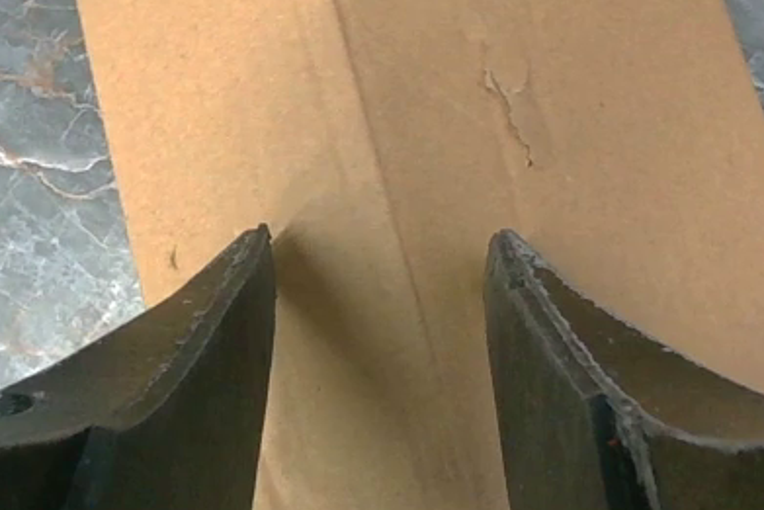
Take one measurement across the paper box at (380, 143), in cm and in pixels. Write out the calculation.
Actual size ~ 13.3 cm
Edges: (127, 221), (732, 35)
Size in the image = sqrt((732 - 127)**2 + (221 - 35)**2) = 633 px
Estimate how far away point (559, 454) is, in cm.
8.1
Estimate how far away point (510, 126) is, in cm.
16.2
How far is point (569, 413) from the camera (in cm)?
7.7
